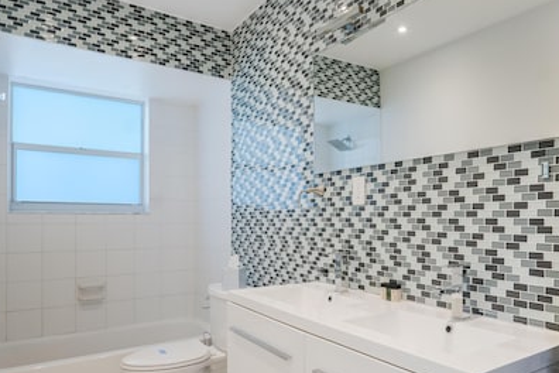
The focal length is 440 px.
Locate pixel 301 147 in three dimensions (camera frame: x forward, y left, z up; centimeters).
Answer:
(257, -14, 22)

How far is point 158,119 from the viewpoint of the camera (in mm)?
4159

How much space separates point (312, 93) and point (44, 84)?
2.46 meters

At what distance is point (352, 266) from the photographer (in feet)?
6.95

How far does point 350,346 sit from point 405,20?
1.32 metres

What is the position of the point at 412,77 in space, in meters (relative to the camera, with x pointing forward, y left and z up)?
(1.80, -0.55, 0.45)

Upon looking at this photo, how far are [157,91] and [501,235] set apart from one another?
3131 mm

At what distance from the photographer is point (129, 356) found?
2.68 meters

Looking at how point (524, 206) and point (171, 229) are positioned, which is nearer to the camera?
point (524, 206)

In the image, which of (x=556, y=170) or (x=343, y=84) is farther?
(x=343, y=84)

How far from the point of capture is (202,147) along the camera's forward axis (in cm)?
417

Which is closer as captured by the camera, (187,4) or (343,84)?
(343,84)

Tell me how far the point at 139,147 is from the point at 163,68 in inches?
44.5

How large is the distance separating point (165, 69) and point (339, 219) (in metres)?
1.79

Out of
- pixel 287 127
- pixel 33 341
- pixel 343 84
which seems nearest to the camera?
pixel 343 84

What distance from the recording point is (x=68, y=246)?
12.2 ft

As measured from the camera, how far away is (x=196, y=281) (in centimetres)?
416

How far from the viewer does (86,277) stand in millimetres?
3777

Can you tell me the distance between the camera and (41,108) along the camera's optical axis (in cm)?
386

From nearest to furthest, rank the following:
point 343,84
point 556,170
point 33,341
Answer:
point 556,170
point 343,84
point 33,341

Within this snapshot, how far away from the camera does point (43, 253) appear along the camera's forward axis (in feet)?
12.0

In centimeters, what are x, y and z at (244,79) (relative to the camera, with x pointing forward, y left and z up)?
(325, 22, 74)

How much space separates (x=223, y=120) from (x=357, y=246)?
6.40 feet
